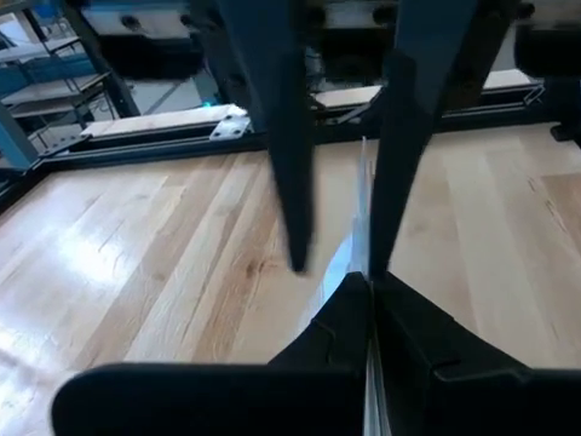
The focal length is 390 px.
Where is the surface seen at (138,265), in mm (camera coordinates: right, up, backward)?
(-154, -49, -415)

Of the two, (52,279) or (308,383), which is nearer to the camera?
(308,383)

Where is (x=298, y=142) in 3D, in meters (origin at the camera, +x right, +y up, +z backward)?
(0.002, 0.020, -0.106)

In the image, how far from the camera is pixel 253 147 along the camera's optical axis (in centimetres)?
56.1

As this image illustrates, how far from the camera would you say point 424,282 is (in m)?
0.307

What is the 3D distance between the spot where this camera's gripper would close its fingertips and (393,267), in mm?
231

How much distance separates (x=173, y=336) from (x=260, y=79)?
277 mm

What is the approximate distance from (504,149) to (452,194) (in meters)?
0.105

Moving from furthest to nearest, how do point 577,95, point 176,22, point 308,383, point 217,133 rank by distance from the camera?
point 217,133 → point 577,95 → point 176,22 → point 308,383

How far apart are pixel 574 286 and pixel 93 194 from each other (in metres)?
0.571

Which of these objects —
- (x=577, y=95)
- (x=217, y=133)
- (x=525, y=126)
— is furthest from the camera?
(x=217, y=133)

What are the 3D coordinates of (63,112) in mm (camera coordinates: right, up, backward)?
(-909, 427, -1666)

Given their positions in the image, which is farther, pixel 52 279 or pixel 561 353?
pixel 52 279

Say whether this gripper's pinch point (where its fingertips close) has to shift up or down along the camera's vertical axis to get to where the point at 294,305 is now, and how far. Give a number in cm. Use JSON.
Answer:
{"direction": "down", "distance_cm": 5.2}

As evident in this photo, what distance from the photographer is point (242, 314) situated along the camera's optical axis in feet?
1.076

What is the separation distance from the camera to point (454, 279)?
0.301 metres

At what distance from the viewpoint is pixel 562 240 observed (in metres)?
0.304

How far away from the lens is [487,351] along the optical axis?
2.33 inches

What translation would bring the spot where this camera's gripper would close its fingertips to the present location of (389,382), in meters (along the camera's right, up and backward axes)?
(0.000, -0.015, 0.027)

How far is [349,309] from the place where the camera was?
78 millimetres

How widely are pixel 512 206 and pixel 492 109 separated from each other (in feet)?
0.584

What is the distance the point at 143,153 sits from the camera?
0.605 metres

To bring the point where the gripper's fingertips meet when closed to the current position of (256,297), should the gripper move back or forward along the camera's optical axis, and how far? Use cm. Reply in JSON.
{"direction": "forward", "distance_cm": 23.2}

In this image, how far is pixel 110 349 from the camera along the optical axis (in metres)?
0.334

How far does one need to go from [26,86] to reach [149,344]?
199.1cm

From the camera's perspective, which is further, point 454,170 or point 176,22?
point 454,170

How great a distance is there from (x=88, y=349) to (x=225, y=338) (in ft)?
0.396
